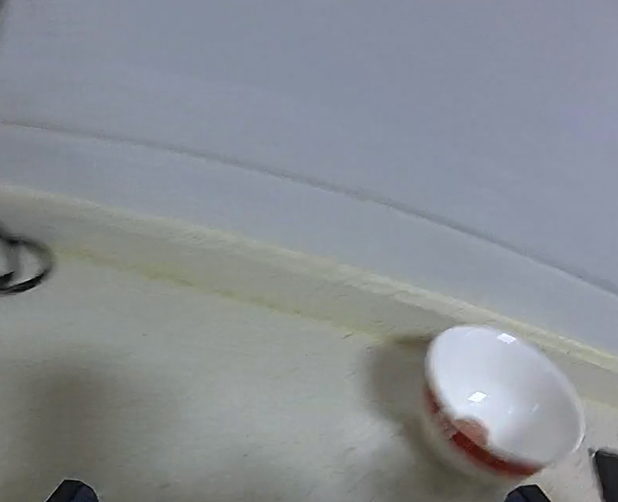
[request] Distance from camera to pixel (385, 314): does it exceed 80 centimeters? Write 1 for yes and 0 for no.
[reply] 0
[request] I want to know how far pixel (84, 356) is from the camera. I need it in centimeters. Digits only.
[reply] 25.2
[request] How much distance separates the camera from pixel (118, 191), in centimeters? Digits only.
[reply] 32.5
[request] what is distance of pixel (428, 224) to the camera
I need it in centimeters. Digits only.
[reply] 31.8
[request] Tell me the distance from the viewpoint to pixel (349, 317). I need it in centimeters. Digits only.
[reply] 33.3
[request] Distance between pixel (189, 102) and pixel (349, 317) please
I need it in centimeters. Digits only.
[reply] 18.0
